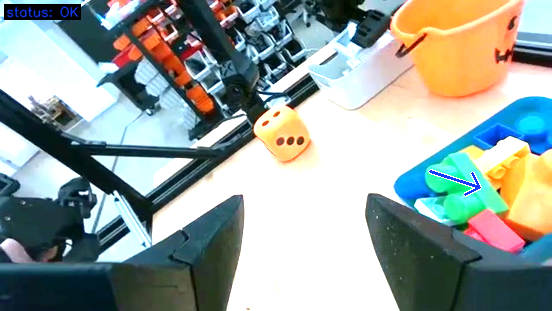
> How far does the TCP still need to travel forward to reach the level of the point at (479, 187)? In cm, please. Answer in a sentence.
The fingertips would come level with the point at (479, 187) after a forward move of 12.5 centimetres.
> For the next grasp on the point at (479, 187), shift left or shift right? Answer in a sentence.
To grasp the point at (479, 187), the jaws have to slide right.
